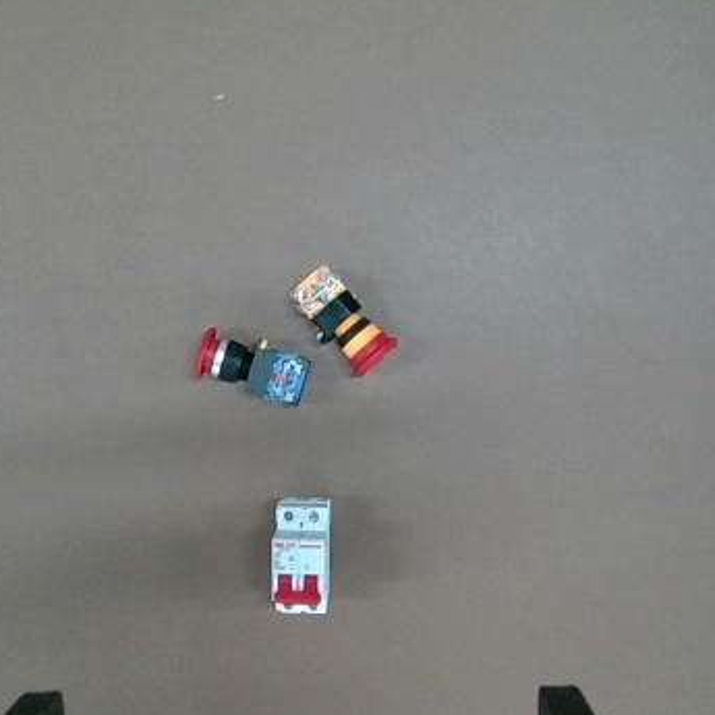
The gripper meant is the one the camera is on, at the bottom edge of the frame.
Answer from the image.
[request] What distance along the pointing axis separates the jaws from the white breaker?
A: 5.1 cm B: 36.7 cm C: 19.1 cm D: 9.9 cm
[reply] B
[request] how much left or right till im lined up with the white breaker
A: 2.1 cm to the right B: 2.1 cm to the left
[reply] B
